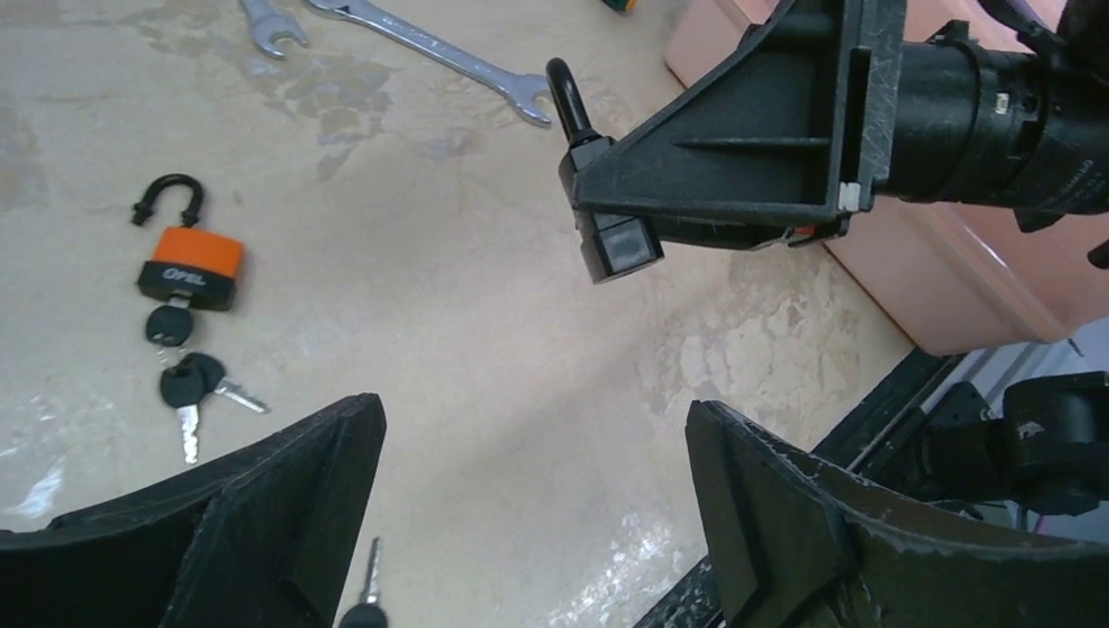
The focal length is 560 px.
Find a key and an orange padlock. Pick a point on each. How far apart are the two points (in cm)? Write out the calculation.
Key: at (221, 385), depth ≈ 32.1 cm
Orange padlock: at (190, 271), depth ≈ 31.5 cm
Difference across the image ≈ 6.7 cm
Depth difference = 32.1 − 31.5 = 0.6 cm
Straight-line distance = √(difference across the image² + depth difference²) = √(6.7² + 0.6²) = 6.7 cm
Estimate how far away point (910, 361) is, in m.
0.536
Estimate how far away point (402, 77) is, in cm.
44.0
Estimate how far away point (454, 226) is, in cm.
41.2
